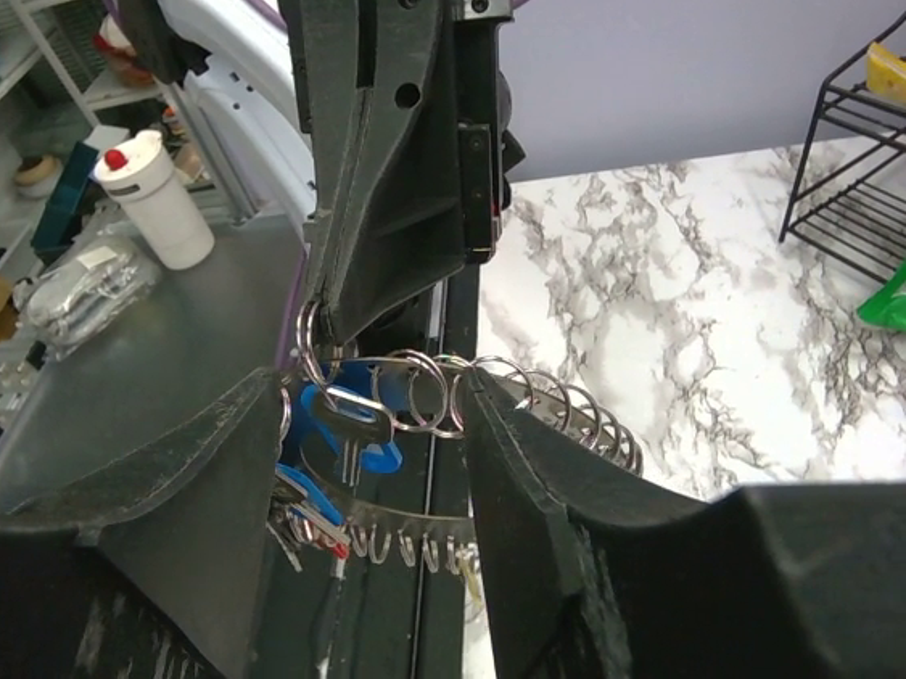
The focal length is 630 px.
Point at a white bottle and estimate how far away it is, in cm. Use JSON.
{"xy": [135, 172], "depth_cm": 73.0}
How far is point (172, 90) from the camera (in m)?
0.749
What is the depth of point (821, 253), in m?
0.598
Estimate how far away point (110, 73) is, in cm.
249.3
